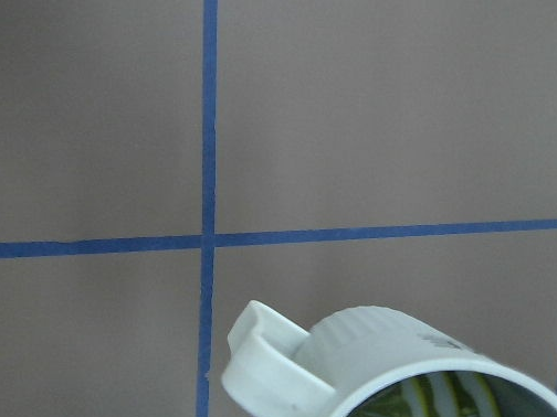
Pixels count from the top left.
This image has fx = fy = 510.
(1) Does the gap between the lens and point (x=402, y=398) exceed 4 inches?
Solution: Yes.
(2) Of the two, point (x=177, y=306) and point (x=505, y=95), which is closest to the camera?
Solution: Point (x=177, y=306).
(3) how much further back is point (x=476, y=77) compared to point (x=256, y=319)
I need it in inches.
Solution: Approximately 11.0 inches.
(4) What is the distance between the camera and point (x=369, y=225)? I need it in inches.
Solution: Approximately 16.8 inches.
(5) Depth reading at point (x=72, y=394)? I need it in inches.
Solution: Approximately 13.6 inches.
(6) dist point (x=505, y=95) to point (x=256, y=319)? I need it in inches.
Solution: Approximately 15.3 inches.
